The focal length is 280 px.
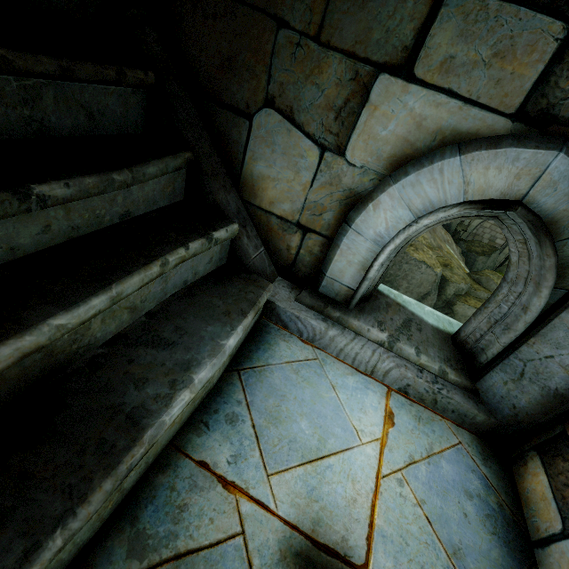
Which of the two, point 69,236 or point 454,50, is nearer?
point 69,236

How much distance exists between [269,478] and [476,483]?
1047 millimetres

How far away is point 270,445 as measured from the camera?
4.07ft

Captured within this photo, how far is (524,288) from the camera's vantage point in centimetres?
152

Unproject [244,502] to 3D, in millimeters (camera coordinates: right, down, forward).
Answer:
(-147, 811, 1057)

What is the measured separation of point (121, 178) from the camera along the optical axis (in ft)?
3.88

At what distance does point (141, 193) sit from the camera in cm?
134

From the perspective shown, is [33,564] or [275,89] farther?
[275,89]

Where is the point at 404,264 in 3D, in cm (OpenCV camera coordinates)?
(598, -99, 1413)

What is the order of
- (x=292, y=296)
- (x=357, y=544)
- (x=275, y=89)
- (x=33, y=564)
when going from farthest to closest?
(x=292, y=296)
(x=275, y=89)
(x=357, y=544)
(x=33, y=564)

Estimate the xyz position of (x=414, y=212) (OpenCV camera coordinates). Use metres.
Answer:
(0.68, -0.38, 1.48)

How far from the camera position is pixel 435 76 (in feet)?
4.07

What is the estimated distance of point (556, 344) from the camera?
134 centimetres

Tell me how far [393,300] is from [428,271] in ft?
43.6

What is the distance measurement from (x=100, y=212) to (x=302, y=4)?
1300 millimetres

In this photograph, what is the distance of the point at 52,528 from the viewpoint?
2.22 feet

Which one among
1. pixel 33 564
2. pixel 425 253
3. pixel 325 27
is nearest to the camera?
pixel 33 564

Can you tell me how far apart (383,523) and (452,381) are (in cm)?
87

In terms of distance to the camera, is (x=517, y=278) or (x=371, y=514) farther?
(x=517, y=278)

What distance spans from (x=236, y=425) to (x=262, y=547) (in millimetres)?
421

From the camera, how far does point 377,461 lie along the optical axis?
1.33 metres

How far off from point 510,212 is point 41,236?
1.99m

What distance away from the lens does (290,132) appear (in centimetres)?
158
